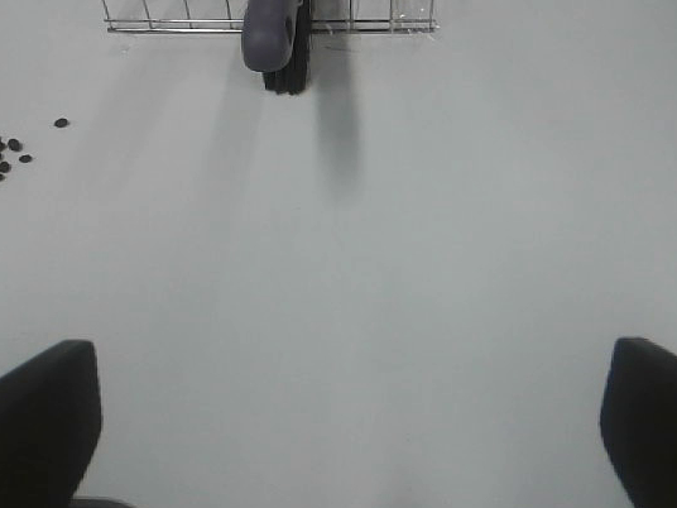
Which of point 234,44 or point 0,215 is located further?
point 234,44

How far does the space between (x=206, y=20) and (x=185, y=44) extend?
0.126 feet

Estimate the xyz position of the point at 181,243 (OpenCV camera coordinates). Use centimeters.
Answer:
(-10.7, -0.8, 43.3)

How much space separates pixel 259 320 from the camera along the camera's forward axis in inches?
15.58

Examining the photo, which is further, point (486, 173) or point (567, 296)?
point (486, 173)

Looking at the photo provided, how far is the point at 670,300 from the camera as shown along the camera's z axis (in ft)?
1.30

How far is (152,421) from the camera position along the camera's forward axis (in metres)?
0.36

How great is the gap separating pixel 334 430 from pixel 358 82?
11.72 inches

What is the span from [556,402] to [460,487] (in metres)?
0.07

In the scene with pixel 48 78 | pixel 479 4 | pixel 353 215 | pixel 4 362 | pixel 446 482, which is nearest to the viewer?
pixel 446 482

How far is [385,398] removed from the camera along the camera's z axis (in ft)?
1.19

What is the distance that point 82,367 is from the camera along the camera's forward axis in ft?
0.38

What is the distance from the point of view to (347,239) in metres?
0.43

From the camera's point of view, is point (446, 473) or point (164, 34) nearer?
point (446, 473)

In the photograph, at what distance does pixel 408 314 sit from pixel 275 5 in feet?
0.66

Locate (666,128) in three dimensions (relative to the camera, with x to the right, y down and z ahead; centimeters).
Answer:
(25.5, -9.8, 48.6)

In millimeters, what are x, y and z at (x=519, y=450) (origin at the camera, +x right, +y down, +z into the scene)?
(97, 105, 345)

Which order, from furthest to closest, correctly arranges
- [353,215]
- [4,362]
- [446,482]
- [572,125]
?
[572,125], [353,215], [4,362], [446,482]

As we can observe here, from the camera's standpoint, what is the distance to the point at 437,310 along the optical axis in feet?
1.30

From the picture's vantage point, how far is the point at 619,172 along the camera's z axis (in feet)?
1.51

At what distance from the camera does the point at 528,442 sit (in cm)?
34.7

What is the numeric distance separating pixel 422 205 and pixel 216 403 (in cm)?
19.3

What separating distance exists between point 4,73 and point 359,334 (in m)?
0.39
